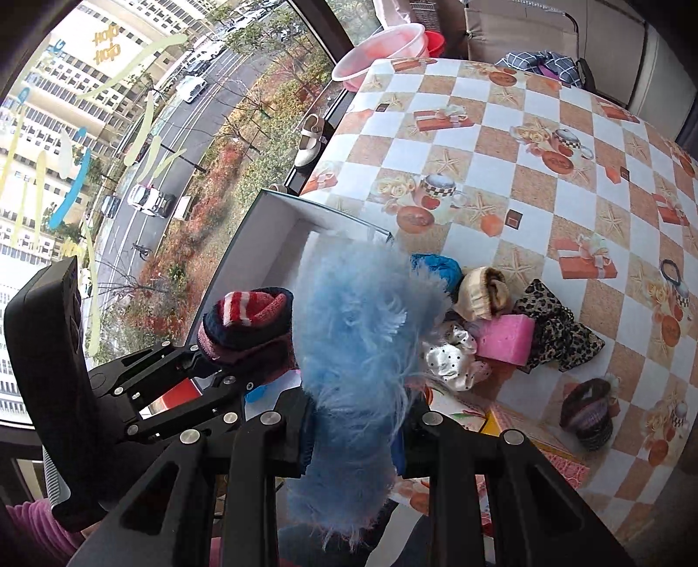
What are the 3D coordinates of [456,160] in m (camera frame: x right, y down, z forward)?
(0.150, -0.199, 0.331)

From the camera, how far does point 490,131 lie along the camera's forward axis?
31.5 centimetres

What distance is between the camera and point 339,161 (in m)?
0.410

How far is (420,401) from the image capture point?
0.288 feet

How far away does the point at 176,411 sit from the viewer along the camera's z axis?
102 mm

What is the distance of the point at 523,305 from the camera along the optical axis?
0.241 metres

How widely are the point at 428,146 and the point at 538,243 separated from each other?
0.708ft

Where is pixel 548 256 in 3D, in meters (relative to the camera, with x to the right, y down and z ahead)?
(0.240, -0.051, 0.263)

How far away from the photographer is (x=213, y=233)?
71.95 inches

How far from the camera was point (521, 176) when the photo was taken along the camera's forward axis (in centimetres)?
28.8

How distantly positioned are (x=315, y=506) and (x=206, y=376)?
4.25 inches

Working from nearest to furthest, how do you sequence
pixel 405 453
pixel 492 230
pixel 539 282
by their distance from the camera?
pixel 405 453 → pixel 539 282 → pixel 492 230

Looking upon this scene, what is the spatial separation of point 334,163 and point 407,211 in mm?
164

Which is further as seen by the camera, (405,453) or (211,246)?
(211,246)

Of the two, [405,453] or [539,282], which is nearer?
[405,453]

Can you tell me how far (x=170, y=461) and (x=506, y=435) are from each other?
3.79 inches

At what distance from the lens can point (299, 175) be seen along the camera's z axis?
3.090ft
